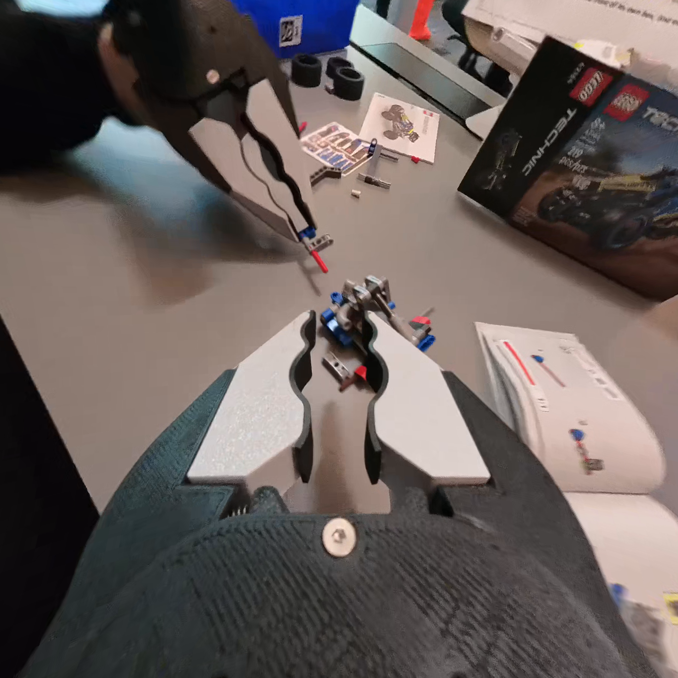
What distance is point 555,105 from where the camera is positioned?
25.0cm

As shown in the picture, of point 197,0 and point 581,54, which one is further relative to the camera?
point 581,54

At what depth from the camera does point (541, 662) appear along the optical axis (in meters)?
0.038

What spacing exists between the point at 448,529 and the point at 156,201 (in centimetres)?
32.5

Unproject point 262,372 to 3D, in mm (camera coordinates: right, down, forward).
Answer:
(-25, 11, 92)

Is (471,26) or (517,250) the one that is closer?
(517,250)

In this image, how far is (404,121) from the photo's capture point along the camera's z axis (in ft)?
1.332

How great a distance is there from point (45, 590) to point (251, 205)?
24.4cm

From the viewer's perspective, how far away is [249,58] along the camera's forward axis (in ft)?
0.617

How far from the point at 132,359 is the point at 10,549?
10.5 centimetres

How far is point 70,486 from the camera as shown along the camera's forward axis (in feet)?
0.518

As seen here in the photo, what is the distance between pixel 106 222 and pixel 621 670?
34.2 centimetres

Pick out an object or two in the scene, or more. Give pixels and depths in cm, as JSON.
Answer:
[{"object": "blue bin", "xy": [304, 22], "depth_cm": 41.6}, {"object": "open instruction booklet", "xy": [550, 396], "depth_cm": 20.9}, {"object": "dark set box", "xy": [587, 165], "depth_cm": 26.4}, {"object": "leaflet", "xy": [399, 128], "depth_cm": 39.6}]

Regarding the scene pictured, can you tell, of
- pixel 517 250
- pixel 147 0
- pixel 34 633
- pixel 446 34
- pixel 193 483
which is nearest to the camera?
pixel 193 483

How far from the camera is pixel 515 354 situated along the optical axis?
235 millimetres

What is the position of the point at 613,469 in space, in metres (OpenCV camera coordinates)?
(0.189, 0.089, 0.195)

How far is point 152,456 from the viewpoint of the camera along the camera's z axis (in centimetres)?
6.7

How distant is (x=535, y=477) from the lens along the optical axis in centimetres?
6.3
